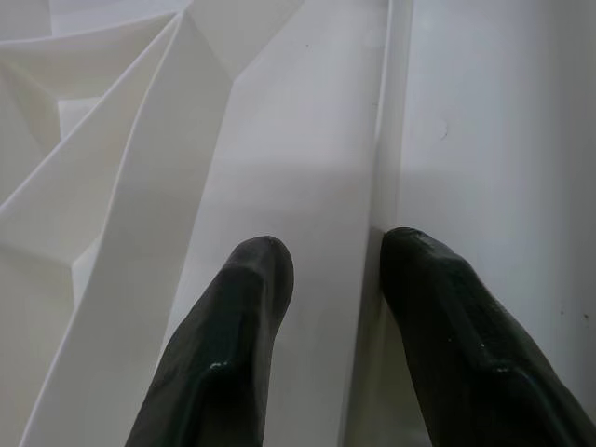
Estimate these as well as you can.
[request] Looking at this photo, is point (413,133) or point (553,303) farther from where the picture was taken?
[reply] point (413,133)
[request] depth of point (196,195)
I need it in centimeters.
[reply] 14 cm
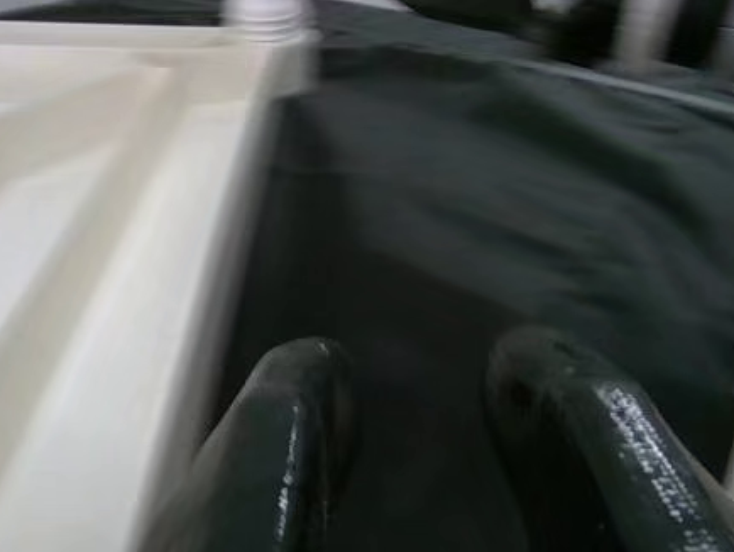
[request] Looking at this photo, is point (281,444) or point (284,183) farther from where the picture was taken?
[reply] point (284,183)
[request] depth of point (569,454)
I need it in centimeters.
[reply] 7 cm
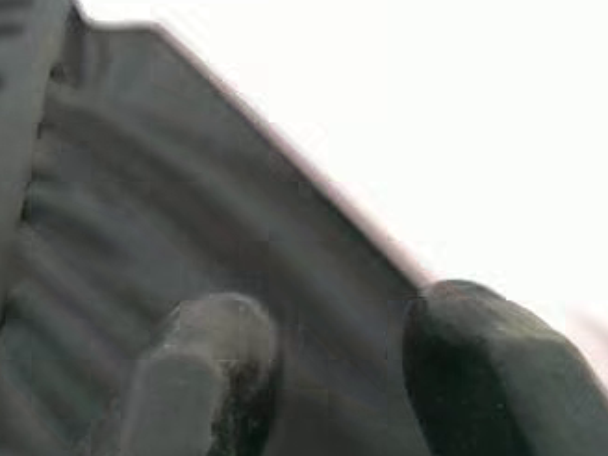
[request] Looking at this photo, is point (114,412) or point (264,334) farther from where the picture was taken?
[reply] point (264,334)
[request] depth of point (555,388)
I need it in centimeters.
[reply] 7 cm
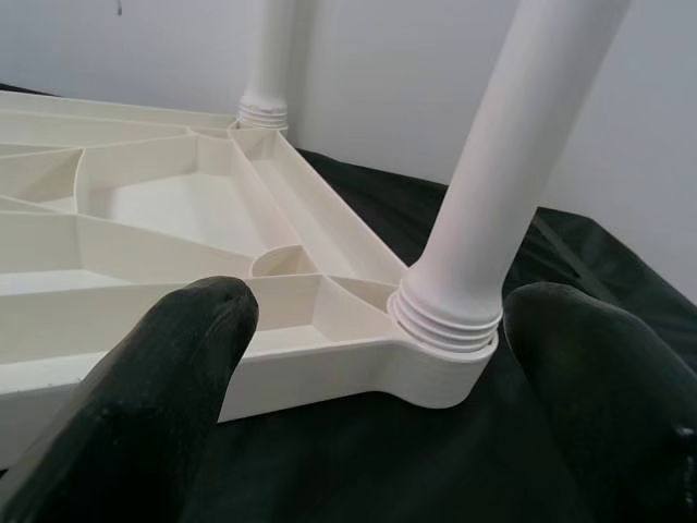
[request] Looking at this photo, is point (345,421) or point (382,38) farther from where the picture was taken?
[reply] point (382,38)
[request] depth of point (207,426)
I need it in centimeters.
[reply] 7 cm
